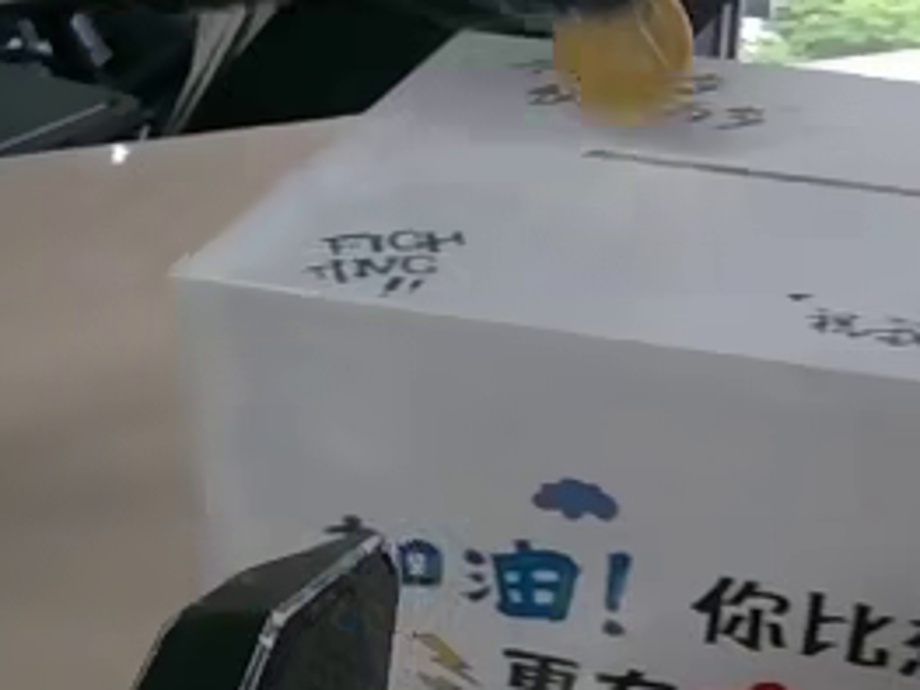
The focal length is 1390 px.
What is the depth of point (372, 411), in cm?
18.7
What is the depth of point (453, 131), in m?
0.222
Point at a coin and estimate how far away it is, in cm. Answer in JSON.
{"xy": [627, 50], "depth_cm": 23.6}
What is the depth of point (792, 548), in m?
0.181
